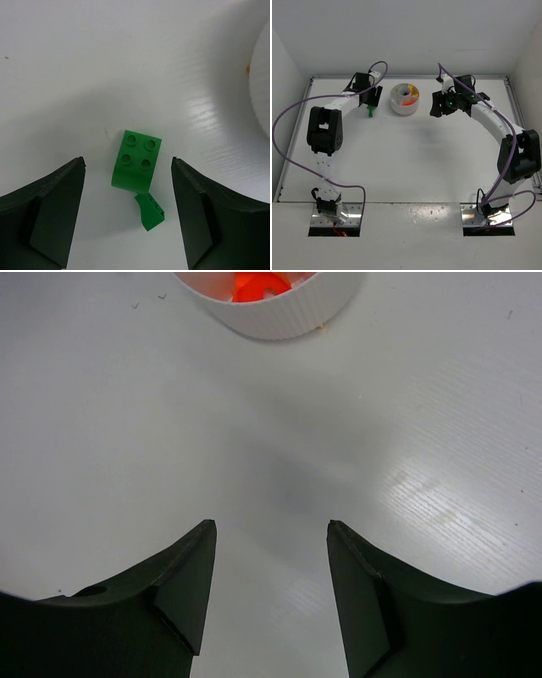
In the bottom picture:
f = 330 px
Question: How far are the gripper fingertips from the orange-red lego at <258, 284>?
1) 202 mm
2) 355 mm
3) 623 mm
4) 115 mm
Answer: 1)

